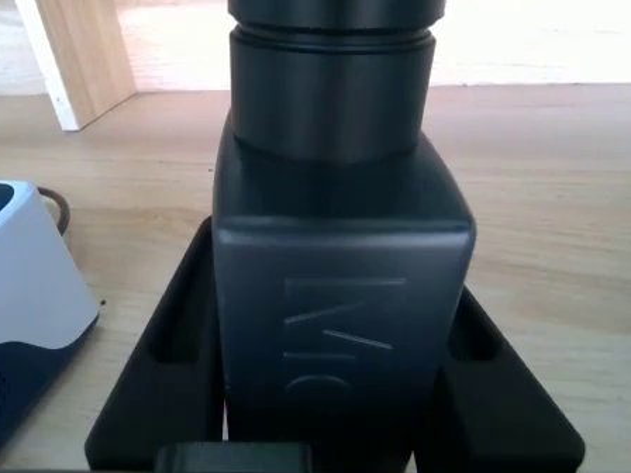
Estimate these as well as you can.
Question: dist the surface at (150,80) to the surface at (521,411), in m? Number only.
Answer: 0.454

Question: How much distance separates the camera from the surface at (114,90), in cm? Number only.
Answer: 41.9

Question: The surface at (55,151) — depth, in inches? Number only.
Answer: 13.3

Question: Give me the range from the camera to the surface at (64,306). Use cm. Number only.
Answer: 16.0

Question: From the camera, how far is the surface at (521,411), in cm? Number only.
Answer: 7.4

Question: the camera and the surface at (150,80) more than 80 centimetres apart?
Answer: no

